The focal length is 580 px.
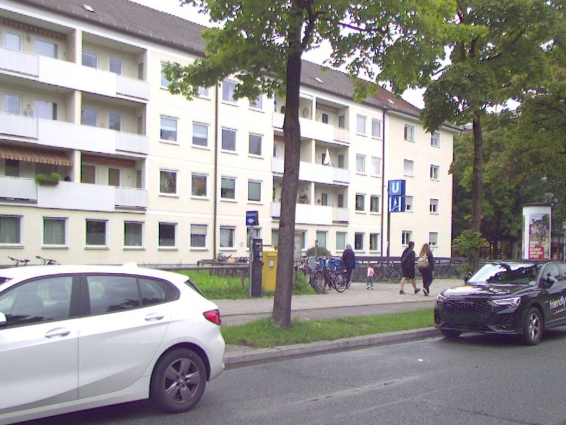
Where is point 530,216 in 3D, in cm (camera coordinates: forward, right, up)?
(3150, 1311, -23)

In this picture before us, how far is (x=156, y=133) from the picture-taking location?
32687 millimetres

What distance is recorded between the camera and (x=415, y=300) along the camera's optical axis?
57.4ft

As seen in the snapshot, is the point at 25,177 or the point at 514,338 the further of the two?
the point at 25,177

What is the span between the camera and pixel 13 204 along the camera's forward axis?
27.0 meters

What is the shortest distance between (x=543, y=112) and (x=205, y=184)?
63.7 feet

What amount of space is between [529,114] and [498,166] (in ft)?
6.75

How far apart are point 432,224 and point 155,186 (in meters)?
28.6

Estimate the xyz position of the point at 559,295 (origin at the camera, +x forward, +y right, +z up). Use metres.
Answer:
(11.32, 5.31, -1.55)

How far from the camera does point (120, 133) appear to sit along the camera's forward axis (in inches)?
1221

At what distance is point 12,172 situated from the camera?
28451 mm

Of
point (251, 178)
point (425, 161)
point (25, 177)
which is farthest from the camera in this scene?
point (425, 161)

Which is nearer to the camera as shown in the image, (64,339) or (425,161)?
(64,339)

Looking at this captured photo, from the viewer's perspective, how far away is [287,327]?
10.4 metres

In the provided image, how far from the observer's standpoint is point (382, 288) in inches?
845

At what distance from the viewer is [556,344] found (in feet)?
34.9

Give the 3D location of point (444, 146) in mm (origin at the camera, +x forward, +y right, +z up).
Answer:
(54134, 14649, 5735)

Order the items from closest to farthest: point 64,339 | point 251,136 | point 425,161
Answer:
point 64,339 < point 251,136 < point 425,161

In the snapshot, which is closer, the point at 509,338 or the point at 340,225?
the point at 509,338

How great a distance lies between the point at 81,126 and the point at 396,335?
75.6ft

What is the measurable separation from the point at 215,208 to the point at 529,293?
26.3 metres

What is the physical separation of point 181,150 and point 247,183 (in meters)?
5.31

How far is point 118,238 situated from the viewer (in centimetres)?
3079
